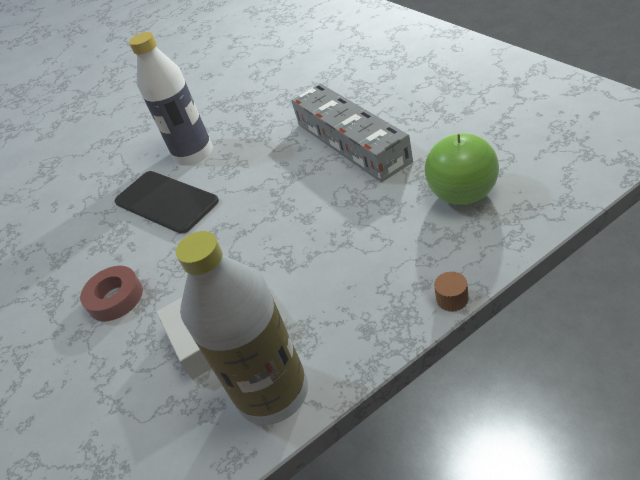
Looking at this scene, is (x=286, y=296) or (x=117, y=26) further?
(x=117, y=26)

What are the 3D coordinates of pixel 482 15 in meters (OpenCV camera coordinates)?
(0.747, -1.032, 2.834)

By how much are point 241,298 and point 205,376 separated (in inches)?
6.90

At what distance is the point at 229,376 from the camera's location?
483 millimetres

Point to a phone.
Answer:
(167, 201)

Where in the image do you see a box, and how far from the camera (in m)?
(353, 132), 0.736 m

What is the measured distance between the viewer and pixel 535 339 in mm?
1596

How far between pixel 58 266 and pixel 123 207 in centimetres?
10.9

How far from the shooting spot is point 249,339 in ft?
1.493

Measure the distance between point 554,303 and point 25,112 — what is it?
1345 millimetres

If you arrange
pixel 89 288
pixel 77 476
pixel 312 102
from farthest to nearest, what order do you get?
pixel 312 102
pixel 89 288
pixel 77 476

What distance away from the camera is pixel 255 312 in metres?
0.448

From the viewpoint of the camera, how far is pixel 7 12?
1.464 metres

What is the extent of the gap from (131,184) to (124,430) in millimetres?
368

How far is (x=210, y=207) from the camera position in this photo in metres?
0.757

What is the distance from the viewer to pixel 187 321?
17.83 inches

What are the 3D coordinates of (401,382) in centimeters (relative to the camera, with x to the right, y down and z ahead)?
(7.3, 12.8, 55.3)

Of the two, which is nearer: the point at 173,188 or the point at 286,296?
the point at 286,296

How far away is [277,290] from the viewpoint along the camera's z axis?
0.642m
